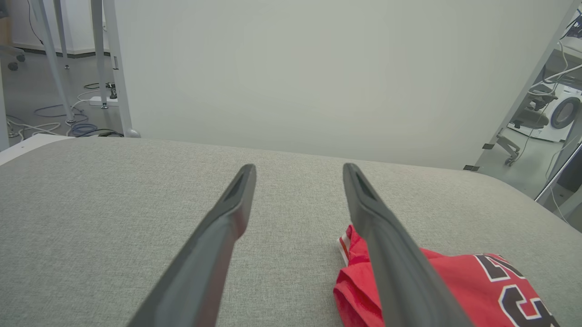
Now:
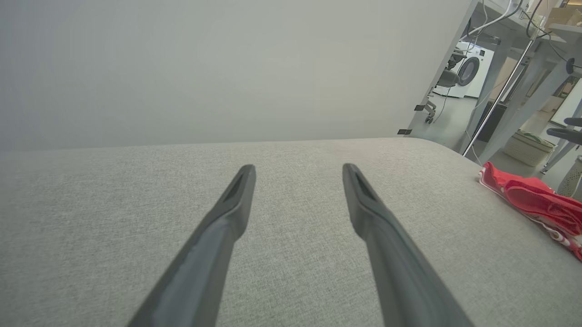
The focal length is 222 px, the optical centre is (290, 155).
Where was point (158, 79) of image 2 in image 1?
[270, 107]
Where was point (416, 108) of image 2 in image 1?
[484, 146]
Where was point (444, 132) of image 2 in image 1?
[531, 178]
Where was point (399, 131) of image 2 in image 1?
[465, 167]
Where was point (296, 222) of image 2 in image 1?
hidden
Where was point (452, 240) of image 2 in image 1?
[485, 243]
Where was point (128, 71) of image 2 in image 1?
[253, 100]
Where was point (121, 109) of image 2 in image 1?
[242, 125]
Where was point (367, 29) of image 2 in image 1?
[437, 76]
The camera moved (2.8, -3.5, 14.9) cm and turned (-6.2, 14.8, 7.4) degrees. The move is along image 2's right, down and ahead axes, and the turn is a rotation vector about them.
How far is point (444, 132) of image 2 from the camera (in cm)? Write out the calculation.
In image 1: (531, 178)
Lens distortion: too large to triangulate
Depth ≈ 210.0 cm
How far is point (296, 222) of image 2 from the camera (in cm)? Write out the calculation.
In image 1: hidden, so can't triangulate
Depth ≈ 21.9 cm
